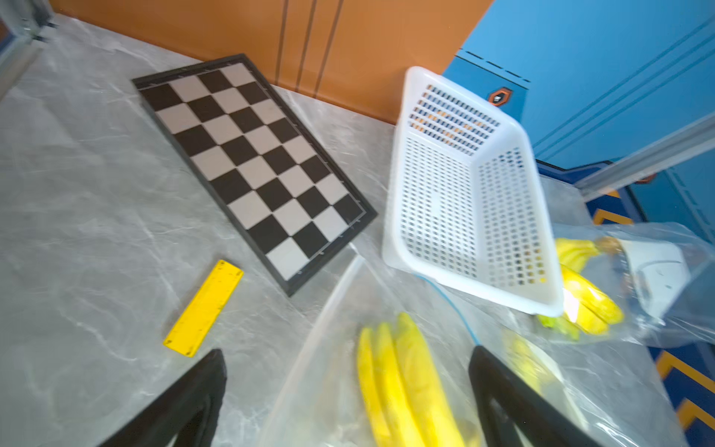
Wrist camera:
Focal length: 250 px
1. The banana @ (430, 410): nearer than 10 cm to the end effector's fingertips? Write 1 for yes and 0 for no.
0
